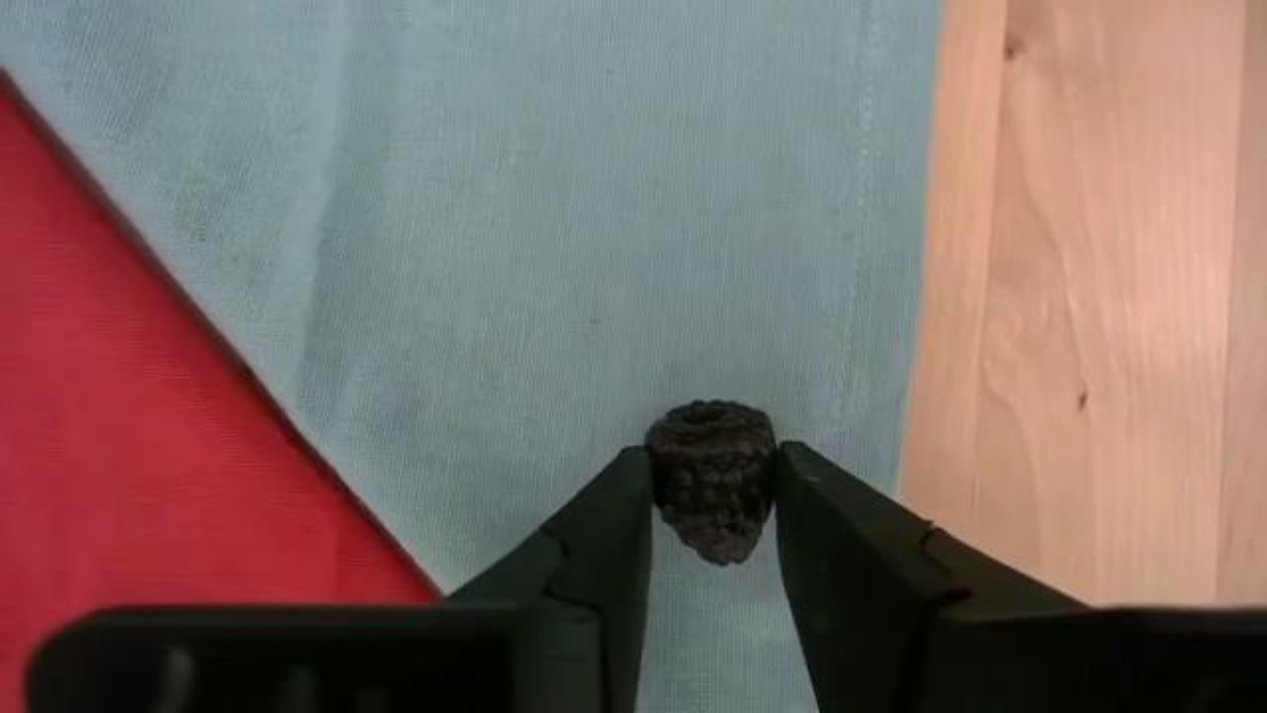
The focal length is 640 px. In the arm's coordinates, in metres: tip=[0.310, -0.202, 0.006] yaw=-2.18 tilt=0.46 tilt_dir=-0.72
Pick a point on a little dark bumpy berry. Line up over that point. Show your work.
Little dark bumpy berry: at (711, 478)
Spot straight below the gripper: (698, 476)
Error right in the picture: about 0.000 m
Error up in the picture: about 0.001 m
Picture right, in the arm's axes = (cos(yaw), sin(yaw)) = (cos(-2.18), sin(-2.18)) = (-0.572, -0.820)
Picture up, in the arm's axes = (-sin(yaw), cos(yaw)) = (0.820, -0.572)
Move = error right * picture right + error up * picture up = 0.000 * (-0.572, -0.820) + 0.001 * (0.820, -0.572) = (0.001, -0.001) m
Goal = tip + move = (0.310, -0.202) + (0.001, -0.001) = (0.311, -0.203) m
Distance to move = sqrt(0.001^2 + (-0.001)^2) = 0.001 m
Lined up already (within 0.02 m)? 0.001 < 0.02, so yes
